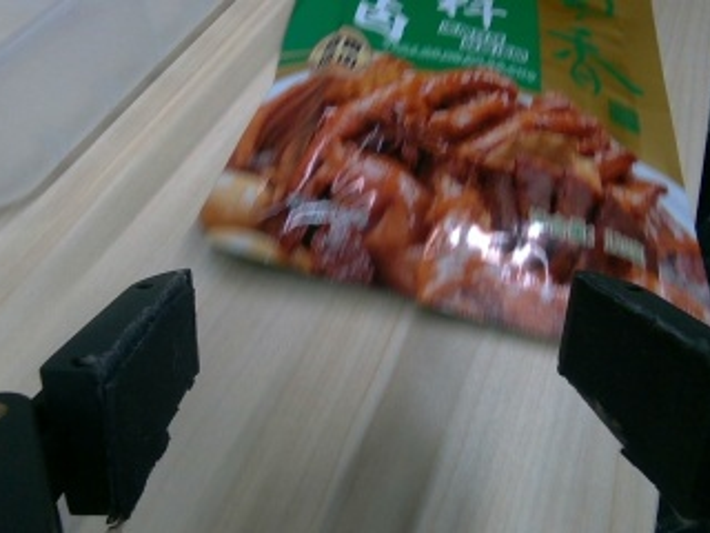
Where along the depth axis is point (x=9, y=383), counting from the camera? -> Around 125 millimeters.
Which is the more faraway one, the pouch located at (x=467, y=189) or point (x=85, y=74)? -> The pouch located at (x=467, y=189) is more distant.
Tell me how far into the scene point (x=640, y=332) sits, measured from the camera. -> Around 78 millimeters.
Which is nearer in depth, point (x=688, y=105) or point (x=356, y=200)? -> The nearer one is point (x=356, y=200).
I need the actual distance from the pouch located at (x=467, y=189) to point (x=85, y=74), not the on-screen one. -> That's roughly 123 millimeters.
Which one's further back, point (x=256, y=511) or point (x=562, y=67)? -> The more distant is point (x=562, y=67).
